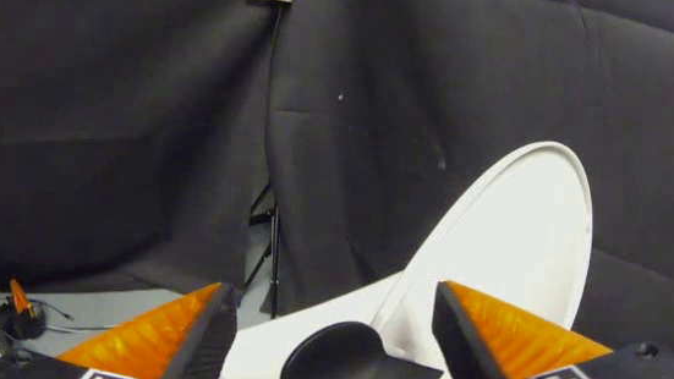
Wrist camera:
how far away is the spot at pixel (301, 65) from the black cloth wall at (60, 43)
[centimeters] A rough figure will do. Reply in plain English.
Looks like 55 cm.

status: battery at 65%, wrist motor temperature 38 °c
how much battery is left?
the battery is at 65%.

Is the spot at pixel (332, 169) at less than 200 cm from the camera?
yes

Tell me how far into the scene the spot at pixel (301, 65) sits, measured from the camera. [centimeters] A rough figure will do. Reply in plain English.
The depth is 89 cm.

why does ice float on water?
ice floats because it's less dense than liquid water.

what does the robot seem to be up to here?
it seems to be doing something at a white toilet-like fixture with its lid up, though the exact task isn't clear.

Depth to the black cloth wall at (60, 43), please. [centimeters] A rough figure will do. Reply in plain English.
That's 58 cm.

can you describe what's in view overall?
two orange gripper fingers with dark edges reach in from the bottom, in front of a white toilet-like object with a raised rounded lid and a rounded black thing between the fingers. dark cloth hangs behind it, with a gap showing part of a black stand. a small black and orange item with a cable sits on the pale grey floor at the left.

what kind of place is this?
an area closed off by dark cloth curtains

